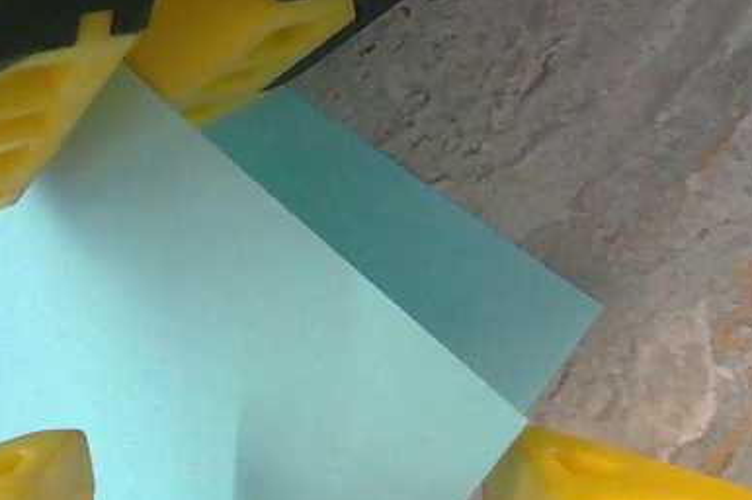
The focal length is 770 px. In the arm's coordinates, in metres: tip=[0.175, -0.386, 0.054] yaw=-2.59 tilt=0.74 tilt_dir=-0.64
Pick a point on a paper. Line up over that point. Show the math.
Paper: pixel (288, 436)
Spot straight below the gripper: (284, 471)
Error right in the image ≈ 0.001 m
Error up in the image ≈ 0.004 m
Image right, in the arm's axes = (cos(yaw), sin(yaw)) = (cos(-2.59), sin(-2.59)) = (-0.852, -0.524)
Image up, in the arm's axes = (-sin(yaw), cos(yaw)) = (0.524, -0.852)
Move = error right × image right + error up × image up = 0.001 × (-0.852, -0.524) + 0.004 × (0.524, -0.852) = (0.001, -0.004) m
Goal = tip + move = (0.175, -0.386) + (0.001, -0.004) = (0.176, -0.390) m
Distance to move = √(0.001² + (-0.004)²) = 0.004 m
Lined up before moving (within 0.02 m)? 0.004 < 0.02, so yes
